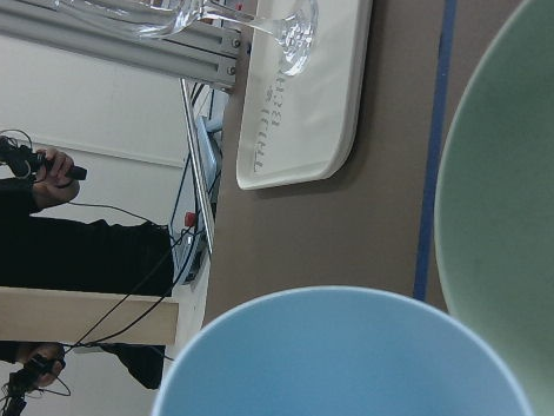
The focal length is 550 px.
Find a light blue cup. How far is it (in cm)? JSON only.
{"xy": [329, 384], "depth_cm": 16.0}
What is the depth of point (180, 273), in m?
1.060
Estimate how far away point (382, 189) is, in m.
0.324
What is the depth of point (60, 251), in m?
1.506
